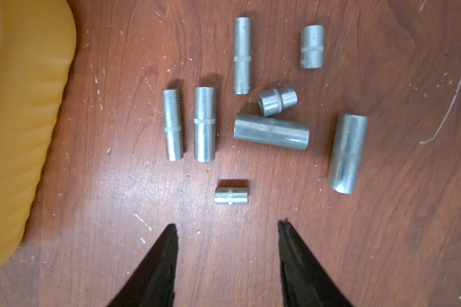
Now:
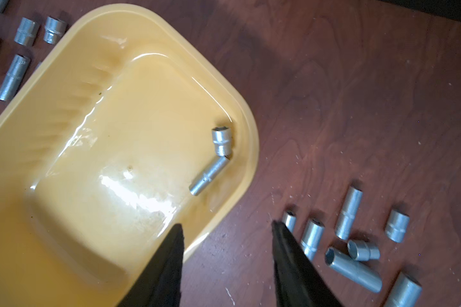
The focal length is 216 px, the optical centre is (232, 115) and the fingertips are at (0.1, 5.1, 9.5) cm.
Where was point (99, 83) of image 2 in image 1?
out of view
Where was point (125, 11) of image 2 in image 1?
out of view
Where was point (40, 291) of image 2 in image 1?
out of view
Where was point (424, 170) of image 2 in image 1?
out of view
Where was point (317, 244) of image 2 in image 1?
[211, 113]
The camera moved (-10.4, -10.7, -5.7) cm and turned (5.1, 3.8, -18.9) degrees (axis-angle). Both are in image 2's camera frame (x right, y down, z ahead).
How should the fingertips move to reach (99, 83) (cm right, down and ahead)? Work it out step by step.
In image 1: out of view, so can't triangulate
Depth by eye ≈ 20.9 cm
Right of the camera ≈ -12.9 cm
Down from the camera ≈ -2.8 cm
Offset = (right, down, depth) − fingertips = (-12.9, -2.8, 20.9) − (0.1, 5.1, 9.5) = (-13.0, -7.9, 11.4) cm
Between the fingers? no
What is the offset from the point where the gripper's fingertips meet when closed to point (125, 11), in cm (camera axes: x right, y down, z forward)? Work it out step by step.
In image 1: out of view, so can't triangulate
Depth by eye ≈ 15.4 cm
Right of the camera ≈ -7.6 cm
Down from the camera ≈ -6.9 cm
Offset = (right, down, depth) − fingertips = (-7.6, -6.9, 15.4) − (0.1, 5.1, 9.5) = (-7.7, -12.0, 5.9) cm
Between the fingers? no
